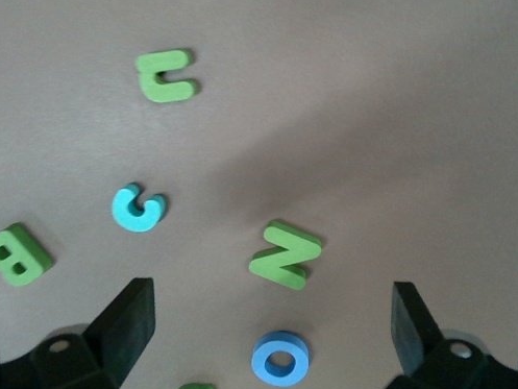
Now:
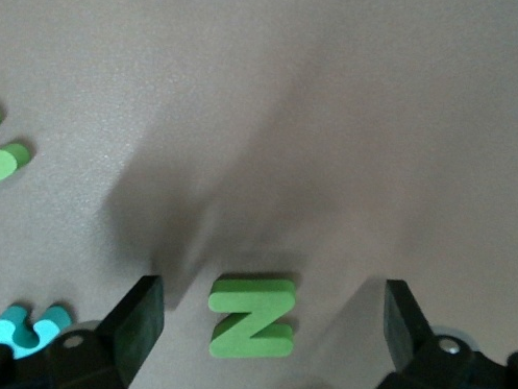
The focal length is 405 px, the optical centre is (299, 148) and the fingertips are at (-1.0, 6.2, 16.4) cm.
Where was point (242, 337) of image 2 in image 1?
[274, 264]
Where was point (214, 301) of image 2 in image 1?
[268, 233]
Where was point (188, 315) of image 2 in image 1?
[243, 236]
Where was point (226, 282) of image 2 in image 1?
[279, 223]
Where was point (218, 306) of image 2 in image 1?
[270, 237]
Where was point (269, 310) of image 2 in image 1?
[301, 252]
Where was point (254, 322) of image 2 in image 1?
[287, 258]
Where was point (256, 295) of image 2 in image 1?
[296, 239]
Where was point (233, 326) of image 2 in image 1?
[272, 255]
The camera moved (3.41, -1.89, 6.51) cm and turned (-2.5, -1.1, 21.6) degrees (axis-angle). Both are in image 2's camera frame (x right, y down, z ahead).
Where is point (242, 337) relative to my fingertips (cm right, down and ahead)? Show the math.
Match in image 1: (274, 264)
Lens distortion: small
Without the rotation = (274, 264) rotated by (2.5, 1.1, -21.6) degrees = (323, 245)
Disparity in y = 245 - 337 = -92 px
Pixels from centre = 245 - 148 = 97 px
Depth = (focal length * move down - pixels from centre * move ahead) / disparity = (405 * (-1.89) - 97 * 6.51) / (-92) = (-765.45 - 631.47) / (-92) = -1396.92 / (-92) = 15.2 cm
Right of the camera = (x - centre x) * depth / focal length = (242 - 299) * 15.2 / 405 = -2.1 cm
Down from the camera = (y - centre y) * depth / focal length = (337 - 148) * 15.2 / 405 = 7.1 cm
Offset = (right, down, depth) - fingertips = (-2.1, 7.1, 15.2) - (-1.0, 6.2, 16.4) = (-1.1, 0.9, -1.2) cm
Between the fingers? yes
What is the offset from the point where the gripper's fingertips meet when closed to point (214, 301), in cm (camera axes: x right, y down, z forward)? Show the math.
Match in image 1: (268, 233)
Lens distortion: small
Without the rotation = (268, 233) rotated by (2.5, 1.1, -21.6) degrees = (306, 219)
Disparity in x = 306 - 214 = 92 px
Pixels from centre = 306 - 299 = 7 px
Depth = (focal length * move right - pixels from centre * move ahead) / disparity = (405 * 3.41 - 7 * 6.51) / 92 = (1381.05 - 45.57) / 92 = 1335.48 / 92 = 14.5 cm
Right of the camera = (x - centre x) * depth / focal length = (214 - 299) * 14.5 / 405 = -3.0 cm
Down from the camera = (y - centre y) * depth / focal length = (301 - 148) * 14.5 / 405 = 5.5 cm
Offset = (right, down, depth) - fingertips = (-3.0, 5.5, 14.5) - (-1.0, 6.2, 16.4) = (-2.0, -0.7, -1.9) cm
Between the fingers? maybe
